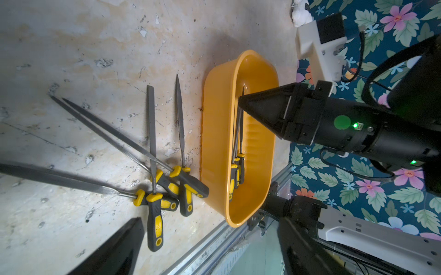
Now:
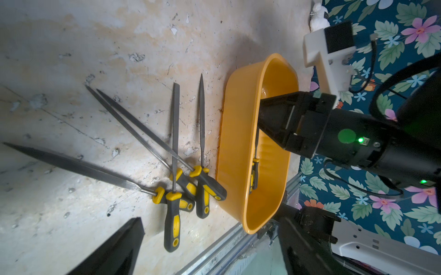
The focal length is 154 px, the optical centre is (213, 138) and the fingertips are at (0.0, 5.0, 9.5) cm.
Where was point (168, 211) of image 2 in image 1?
[149, 212]
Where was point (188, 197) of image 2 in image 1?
[172, 196]
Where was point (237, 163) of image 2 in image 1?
[218, 160]
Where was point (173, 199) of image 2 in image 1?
[154, 200]
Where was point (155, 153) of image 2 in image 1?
[132, 157]
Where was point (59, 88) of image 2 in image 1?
[20, 100]
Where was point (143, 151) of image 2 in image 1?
[119, 156]
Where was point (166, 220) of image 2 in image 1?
[148, 221]
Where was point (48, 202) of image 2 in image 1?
[20, 214]
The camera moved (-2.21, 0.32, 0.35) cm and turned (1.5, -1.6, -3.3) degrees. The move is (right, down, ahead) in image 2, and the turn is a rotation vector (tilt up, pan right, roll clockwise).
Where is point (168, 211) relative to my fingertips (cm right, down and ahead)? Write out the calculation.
In image 1: (149, 212)
Lens distortion: small
Without the rotation = (149, 212) rotated by (-1.5, 1.6, 3.3) degrees = (149, 212)
Disparity in x = 149 - 168 = -19 px
Pixels from centre = 149 - 213 = -64 px
Depth = (focal length · move right - pixels from centre · move ahead) / disparity = (154 · (-2.21) - (-64) · 0.35) / (-19) = (-340.34 - (-22.4)) / (-19) = -317.94 / (-19) = 16.7 cm
Right of the camera ≈ -4.9 cm
Down from the camera ≈ 7.4 cm
From the fingertips = (right, down, depth) - fingertips = (-4.9, 7.4, 16.7) - (0.0, 5.0, 9.5) = (-4.9, 2.4, 7.2) cm
Would the fingertips close on that exact spot? no
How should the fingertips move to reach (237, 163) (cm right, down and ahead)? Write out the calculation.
In image 1: (218, 160)
Lens distortion: small
Without the rotation = (218, 160) rotated by (-1.5, 1.6, 3.3) degrees = (221, 165)
Disparity in x = 221 - 237 = -16 px
Pixels from centre = 221 - 213 = 8 px
Depth = (focal length · move right - pixels from centre · move ahead) / disparity = (154 · (-2.21) - 8 · 0.35) / (-16) = (-340.34 - 2.8) / (-16) = -343.14 / (-16) = 21.4 cm
Right of the camera ≈ 3.4 cm
Down from the camera ≈ 3.3 cm
From the fingertips = (right, down, depth) - fingertips = (3.4, 3.3, 21.4) - (0.0, 5.0, 9.5) = (3.4, -1.7, 11.9) cm
Would the fingertips close on that exact spot? no
